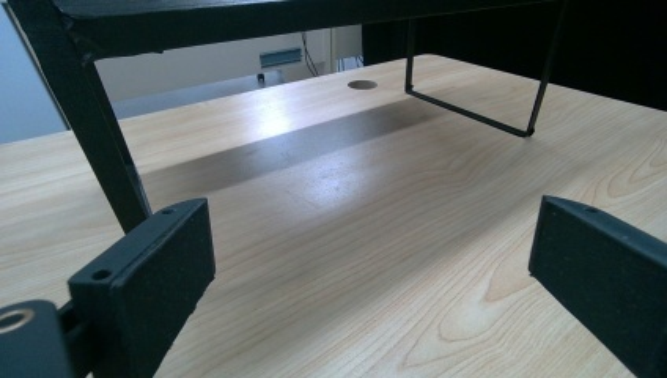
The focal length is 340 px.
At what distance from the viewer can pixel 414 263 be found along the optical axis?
8.56 inches

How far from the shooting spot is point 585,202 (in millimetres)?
264

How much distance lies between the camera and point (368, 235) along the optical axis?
24.0cm

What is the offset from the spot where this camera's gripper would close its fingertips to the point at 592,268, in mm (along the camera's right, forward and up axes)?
(47, -40, -10)

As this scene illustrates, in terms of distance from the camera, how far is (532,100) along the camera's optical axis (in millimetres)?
455

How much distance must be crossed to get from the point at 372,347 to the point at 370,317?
17mm

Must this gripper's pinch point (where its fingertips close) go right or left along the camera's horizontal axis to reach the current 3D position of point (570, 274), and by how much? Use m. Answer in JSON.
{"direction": "right", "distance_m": 0.046}

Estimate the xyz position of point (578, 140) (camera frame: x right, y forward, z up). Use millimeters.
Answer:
(252, 350, 50)

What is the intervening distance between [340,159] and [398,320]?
0.591 ft

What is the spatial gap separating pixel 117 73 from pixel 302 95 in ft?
3.757

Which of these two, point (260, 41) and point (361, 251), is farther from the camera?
point (260, 41)

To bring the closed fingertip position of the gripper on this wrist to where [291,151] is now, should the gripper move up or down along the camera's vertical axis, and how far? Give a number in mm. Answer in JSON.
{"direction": "up", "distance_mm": 46}

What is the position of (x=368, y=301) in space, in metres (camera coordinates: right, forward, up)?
(0.020, 0.194, -0.064)

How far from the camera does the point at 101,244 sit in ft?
0.802

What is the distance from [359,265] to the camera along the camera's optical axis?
8.56 inches

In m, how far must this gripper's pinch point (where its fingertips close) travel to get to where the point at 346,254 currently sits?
0.118

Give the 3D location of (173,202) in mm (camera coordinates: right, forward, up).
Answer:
(-133, 283, -11)

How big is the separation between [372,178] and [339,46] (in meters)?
1.496

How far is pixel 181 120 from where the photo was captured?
42.7cm

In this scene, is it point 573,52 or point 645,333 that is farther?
point 573,52

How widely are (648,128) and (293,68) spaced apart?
4.780ft

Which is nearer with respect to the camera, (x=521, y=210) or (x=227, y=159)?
(x=521, y=210)

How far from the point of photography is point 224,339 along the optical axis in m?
0.178

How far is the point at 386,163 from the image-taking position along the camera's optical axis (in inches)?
12.78

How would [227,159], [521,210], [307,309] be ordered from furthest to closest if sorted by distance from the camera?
1. [227,159]
2. [521,210]
3. [307,309]

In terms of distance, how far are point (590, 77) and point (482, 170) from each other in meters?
0.707

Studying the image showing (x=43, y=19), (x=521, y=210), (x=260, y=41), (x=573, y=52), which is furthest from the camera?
(x=260, y=41)
